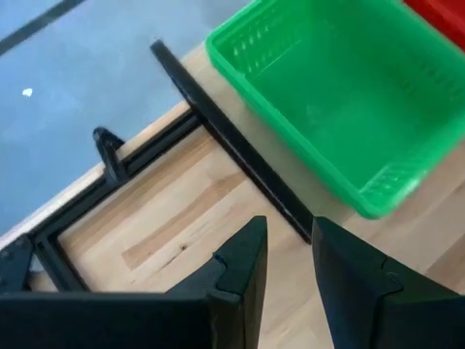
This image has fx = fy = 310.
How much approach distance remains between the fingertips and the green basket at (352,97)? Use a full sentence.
The fingertips would come level with the green basket at (352,97) after a forward move of 16.5 cm.
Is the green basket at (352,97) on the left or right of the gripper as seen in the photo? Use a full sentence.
To line up with the green basket at (352,97), the gripper must shift right.
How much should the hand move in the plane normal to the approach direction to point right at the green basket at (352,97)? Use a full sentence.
The gripper should go 5.9 cm to the right and 3.0 cm up.
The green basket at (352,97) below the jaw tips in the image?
No.
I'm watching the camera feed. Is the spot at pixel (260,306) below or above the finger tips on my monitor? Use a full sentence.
The spot at pixel (260,306) appears below the finger tips in the camera image.
